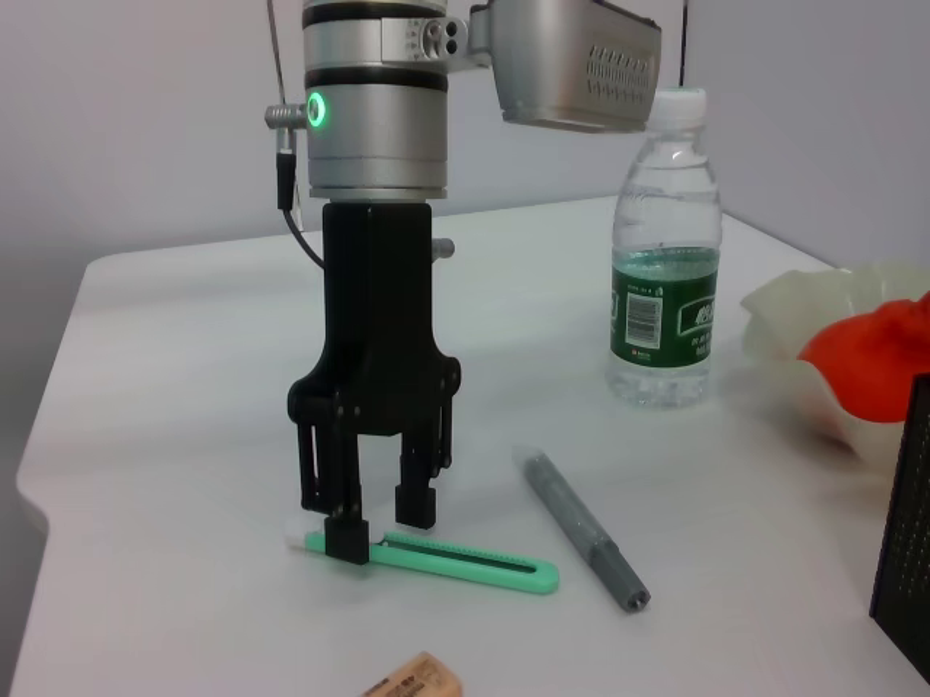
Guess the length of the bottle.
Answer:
About 18.0 cm.
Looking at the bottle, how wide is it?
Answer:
About 5.9 cm.
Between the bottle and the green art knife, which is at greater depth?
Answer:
The bottle.
